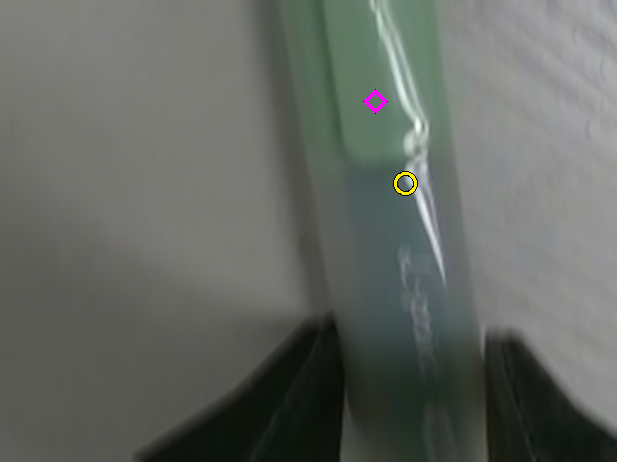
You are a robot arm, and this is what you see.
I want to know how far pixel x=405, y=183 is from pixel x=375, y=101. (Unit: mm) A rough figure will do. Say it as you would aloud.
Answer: Thirteen millimetres.
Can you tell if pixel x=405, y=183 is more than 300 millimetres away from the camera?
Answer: No.
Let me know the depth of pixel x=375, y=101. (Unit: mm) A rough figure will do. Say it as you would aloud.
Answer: One hundred thirty-six millimetres.
